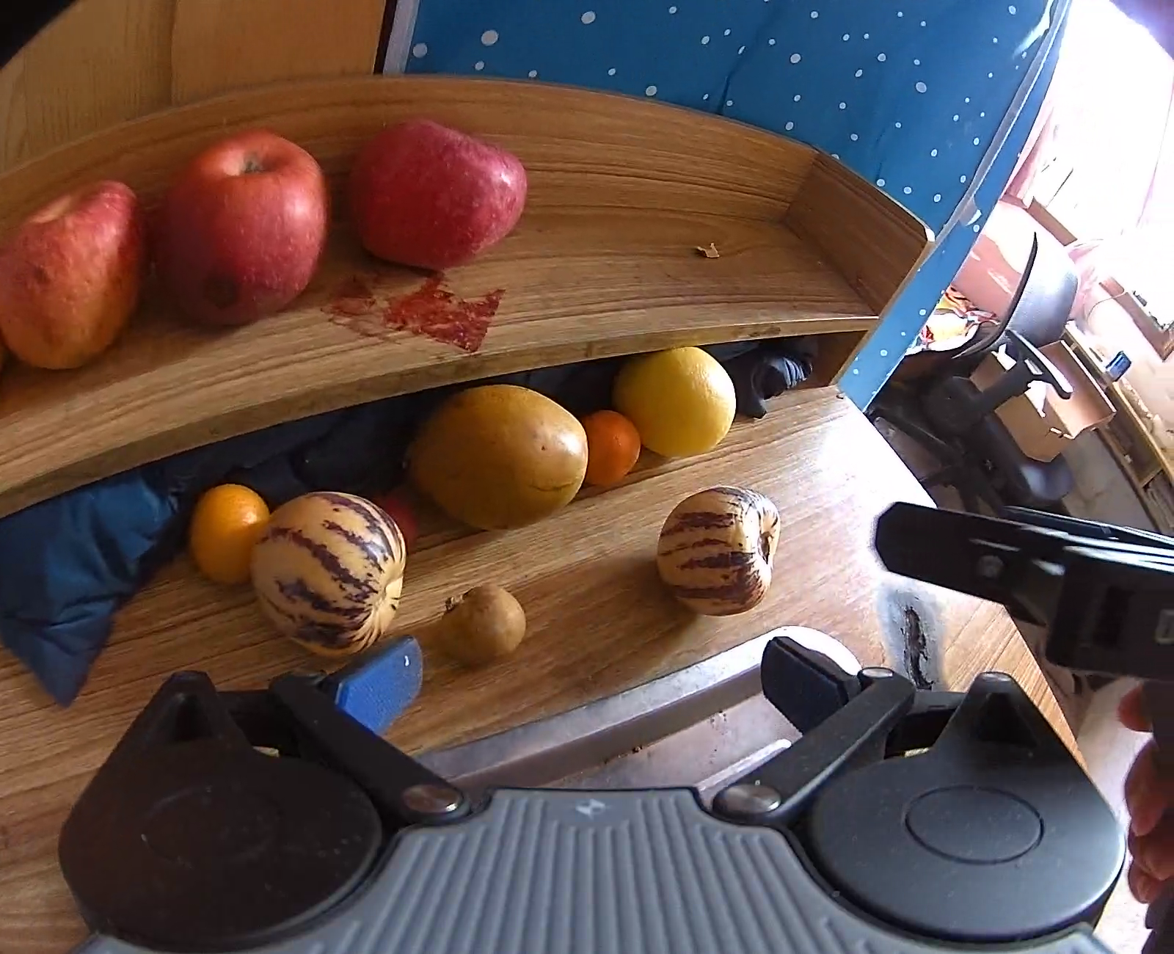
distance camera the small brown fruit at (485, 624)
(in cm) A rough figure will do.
17 cm
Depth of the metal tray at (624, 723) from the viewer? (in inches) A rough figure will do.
7 in
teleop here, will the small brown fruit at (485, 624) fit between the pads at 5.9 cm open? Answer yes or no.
Yes
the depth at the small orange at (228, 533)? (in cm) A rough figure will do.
15 cm
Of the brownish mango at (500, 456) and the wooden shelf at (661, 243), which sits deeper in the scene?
The wooden shelf
